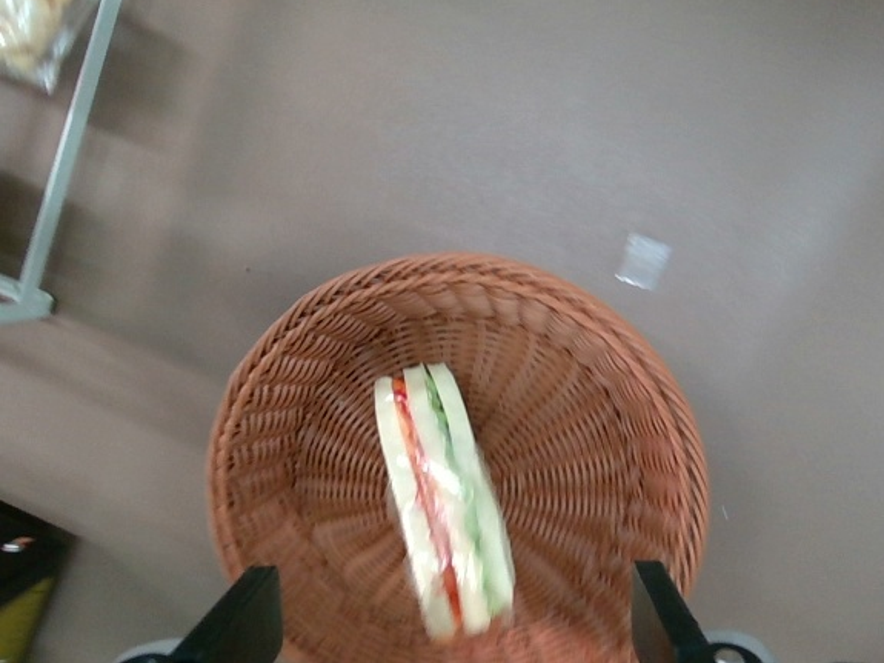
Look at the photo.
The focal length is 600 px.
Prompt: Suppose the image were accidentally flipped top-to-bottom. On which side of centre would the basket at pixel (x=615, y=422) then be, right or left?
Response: right

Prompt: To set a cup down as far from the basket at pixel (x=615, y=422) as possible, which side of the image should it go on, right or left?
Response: left

